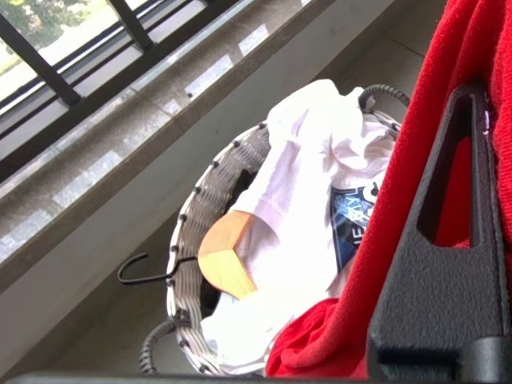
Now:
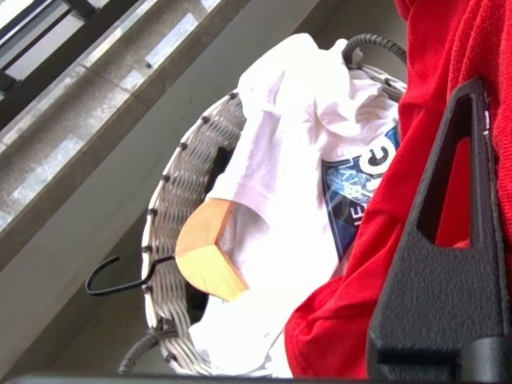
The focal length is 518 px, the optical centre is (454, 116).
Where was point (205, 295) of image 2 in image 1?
[218, 294]
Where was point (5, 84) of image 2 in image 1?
[71, 98]
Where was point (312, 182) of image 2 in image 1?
[322, 204]
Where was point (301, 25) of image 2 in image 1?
[320, 73]
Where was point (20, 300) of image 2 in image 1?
[46, 291]
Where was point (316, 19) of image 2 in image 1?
[334, 69]
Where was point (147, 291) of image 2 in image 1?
[170, 284]
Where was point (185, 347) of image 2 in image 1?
[196, 337]
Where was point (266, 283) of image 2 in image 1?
[273, 286]
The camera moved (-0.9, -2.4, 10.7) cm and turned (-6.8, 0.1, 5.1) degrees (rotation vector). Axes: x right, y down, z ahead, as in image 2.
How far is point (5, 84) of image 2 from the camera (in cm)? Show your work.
Match in image 1: (71, 98)
Lens distortion: too large to triangulate
Estimated depth ≈ 62.8 cm
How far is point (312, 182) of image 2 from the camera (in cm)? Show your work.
Match in image 1: (322, 204)
Lens distortion: small
With the camera's turn undone = (322, 204) rotated by (6.8, -0.1, -5.1) degrees = (328, 153)
Parallax in y = 153 − 182 = -29 px
Pixels from centre = 153 − 116 = 37 px
Depth = (focal length × move down − pixels from centre × move ahead) / parallax = (518 × (-2.4) − 37 × 10.7) / (-29) = (-1243.2 − 395.9) / (-29) = -1639.1 / (-29) = 56.5 cm
